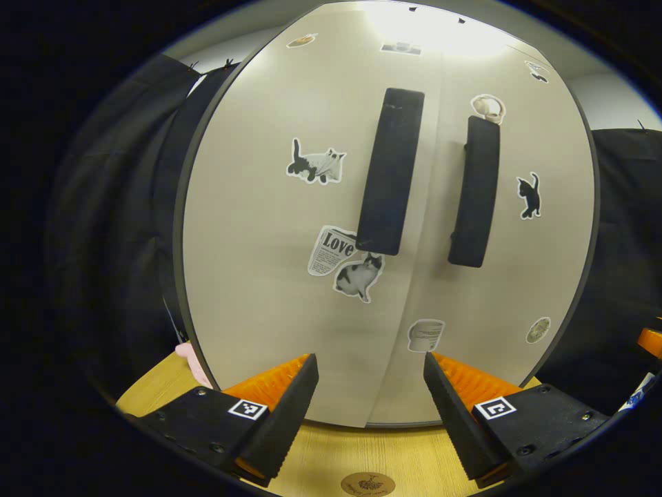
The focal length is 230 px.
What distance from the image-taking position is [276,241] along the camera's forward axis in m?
0.196

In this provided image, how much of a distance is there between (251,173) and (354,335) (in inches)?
7.95

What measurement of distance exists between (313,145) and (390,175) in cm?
8.4

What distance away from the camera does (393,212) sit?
143 mm

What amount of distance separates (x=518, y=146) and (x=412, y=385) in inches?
13.25

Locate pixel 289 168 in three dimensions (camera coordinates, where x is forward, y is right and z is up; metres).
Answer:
(0.183, -0.040, 0.080)

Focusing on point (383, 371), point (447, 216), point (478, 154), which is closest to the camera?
point (478, 154)

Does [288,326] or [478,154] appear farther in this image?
[288,326]

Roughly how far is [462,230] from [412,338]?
0.131 metres

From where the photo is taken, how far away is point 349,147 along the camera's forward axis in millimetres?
172

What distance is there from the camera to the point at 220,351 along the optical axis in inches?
9.23

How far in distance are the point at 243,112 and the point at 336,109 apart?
10.2 centimetres

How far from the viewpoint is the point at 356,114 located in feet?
0.545

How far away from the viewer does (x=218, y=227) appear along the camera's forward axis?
203 millimetres

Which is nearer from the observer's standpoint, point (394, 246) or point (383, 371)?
point (394, 246)

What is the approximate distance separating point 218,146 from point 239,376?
320 mm

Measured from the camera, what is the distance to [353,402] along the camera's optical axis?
223 millimetres

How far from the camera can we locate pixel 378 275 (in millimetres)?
186

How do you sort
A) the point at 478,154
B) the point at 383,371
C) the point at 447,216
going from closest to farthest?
1. the point at 478,154
2. the point at 447,216
3. the point at 383,371

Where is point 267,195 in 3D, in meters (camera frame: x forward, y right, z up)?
(0.190, -0.059, 0.053)

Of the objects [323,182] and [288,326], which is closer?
[323,182]

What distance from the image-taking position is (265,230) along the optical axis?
0.195 metres

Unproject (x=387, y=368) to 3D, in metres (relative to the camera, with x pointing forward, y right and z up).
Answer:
(0.204, 0.056, -0.150)
